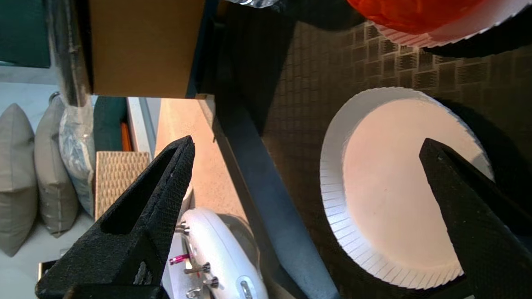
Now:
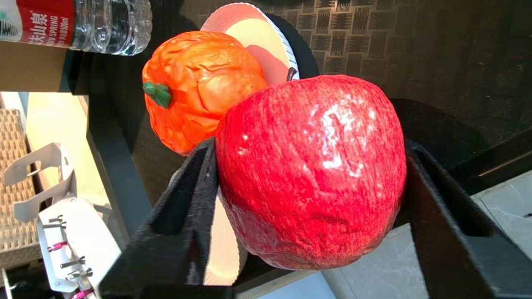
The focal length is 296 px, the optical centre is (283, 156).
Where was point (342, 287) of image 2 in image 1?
out of view
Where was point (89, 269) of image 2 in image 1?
[214, 279]
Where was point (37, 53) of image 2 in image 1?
[171, 51]
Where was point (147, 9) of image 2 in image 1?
out of view
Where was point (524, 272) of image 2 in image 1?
on the gripper
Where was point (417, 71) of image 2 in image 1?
out of view
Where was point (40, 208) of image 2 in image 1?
hidden
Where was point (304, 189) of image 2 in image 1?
out of view
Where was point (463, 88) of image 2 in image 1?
out of view
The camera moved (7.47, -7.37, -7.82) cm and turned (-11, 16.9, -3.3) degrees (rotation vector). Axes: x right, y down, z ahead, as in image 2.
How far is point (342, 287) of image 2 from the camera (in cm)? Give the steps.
Same point in image 1: out of view, so can't triangulate
Depth by eye ≈ 118.5 cm
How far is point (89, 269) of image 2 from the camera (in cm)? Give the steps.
Same point in image 1: (214, 279)
Lens distortion: small
Corrected for the turn = (214, 279) rotated by (11, -16.9, 3.3) degrees = (113, 220)
Shift in y = 220 - 269 = -49 px
Pixels from centre = 220 - 156 = 64 px
Depth = (focal length × move down - pixels from centre × move ahead) / shift = (296 × (-7.37) - 64 × (-7.82)) / (-49) = (-2181.52 - (-500.48)) / (-49) = -1681.04 / (-49) = 34.3 cm
